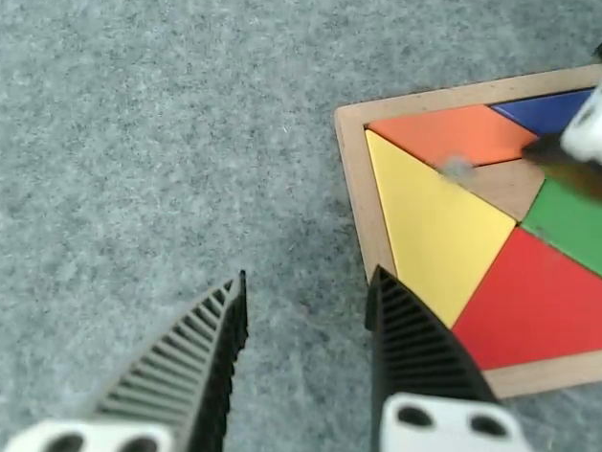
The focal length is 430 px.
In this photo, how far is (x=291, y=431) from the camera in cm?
16.0

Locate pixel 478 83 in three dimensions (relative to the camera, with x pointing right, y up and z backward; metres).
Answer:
(0.074, 0.060, -0.183)

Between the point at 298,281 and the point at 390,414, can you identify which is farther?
the point at 298,281

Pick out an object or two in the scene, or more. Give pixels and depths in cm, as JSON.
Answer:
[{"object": "carpet", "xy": [137, 139], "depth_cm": 19.1}, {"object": "wooden tray", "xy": [352, 186], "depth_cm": 17.3}]

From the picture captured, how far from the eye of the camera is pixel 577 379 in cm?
15.4

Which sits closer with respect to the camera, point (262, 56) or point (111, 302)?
point (111, 302)

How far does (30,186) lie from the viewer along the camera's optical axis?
18.6 cm

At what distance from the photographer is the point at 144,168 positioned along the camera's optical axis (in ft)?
0.615

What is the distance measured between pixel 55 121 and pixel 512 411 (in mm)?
223

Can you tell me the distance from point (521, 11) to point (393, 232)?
0.413ft

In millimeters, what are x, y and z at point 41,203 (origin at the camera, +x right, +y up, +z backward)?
(-110, 10, -184)

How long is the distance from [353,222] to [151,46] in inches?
4.98

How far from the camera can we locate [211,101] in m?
0.195

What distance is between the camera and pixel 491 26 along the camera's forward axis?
20.0cm

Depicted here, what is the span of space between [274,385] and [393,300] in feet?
0.237

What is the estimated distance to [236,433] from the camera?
160mm

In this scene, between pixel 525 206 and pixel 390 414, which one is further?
pixel 525 206

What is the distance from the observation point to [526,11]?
0.658ft
